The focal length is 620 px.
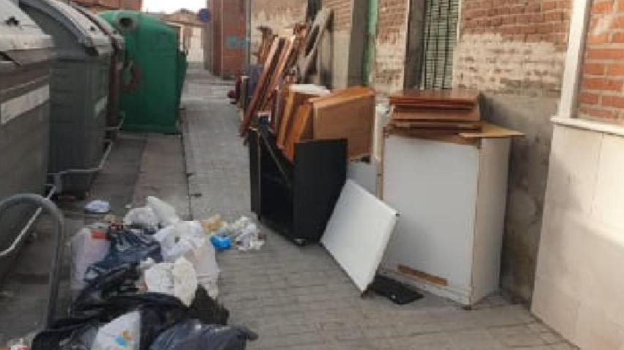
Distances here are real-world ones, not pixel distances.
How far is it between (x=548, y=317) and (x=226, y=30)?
25.0 metres

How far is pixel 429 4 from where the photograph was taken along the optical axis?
639cm

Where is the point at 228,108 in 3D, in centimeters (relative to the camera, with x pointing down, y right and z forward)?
(-166, -207, 1537)

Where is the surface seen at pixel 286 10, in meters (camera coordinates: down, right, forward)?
(-3.62, -0.57, 13.73)

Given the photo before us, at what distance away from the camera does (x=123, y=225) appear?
4.81 metres

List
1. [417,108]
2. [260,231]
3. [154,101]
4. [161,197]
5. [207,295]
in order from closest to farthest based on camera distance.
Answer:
[207,295], [417,108], [260,231], [161,197], [154,101]

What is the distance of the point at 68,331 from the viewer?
3.16 metres

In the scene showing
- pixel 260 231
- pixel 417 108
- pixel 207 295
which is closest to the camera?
pixel 207 295

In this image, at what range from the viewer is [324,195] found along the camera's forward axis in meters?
5.42

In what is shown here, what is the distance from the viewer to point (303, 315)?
406 cm

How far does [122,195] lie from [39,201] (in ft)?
12.2

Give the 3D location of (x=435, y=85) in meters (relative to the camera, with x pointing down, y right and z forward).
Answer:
(-0.88, 1.21, 6.13)

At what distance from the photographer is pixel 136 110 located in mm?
11072

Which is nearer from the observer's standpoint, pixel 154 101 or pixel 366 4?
pixel 366 4

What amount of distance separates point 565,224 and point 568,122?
610 millimetres

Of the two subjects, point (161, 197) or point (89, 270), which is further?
point (161, 197)

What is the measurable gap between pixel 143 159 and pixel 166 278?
585 centimetres

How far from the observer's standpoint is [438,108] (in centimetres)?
426

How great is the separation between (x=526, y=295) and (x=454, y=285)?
1.58ft

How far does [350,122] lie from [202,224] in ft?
5.45

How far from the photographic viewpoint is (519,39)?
14.3ft

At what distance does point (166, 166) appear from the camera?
875 cm

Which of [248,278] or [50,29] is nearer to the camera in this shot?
[248,278]
